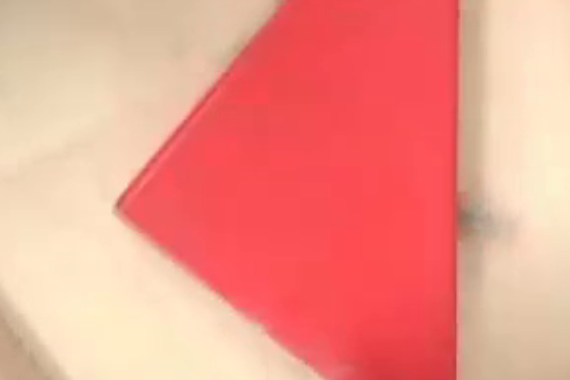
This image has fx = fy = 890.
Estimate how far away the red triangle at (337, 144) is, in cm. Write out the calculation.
Physical span ≈ 4.1 cm
Endpoints: (168, 143), (455, 145)
Apparent span = √((455 − 168)² + (145 − 143)²) = 287 px
Distance = focal length × physical span ÷ apparent span = 890 × 4.1 ÷ 287 = 12.7 cm
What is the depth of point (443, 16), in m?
0.118
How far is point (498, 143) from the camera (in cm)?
13.0
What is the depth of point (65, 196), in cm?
13.4
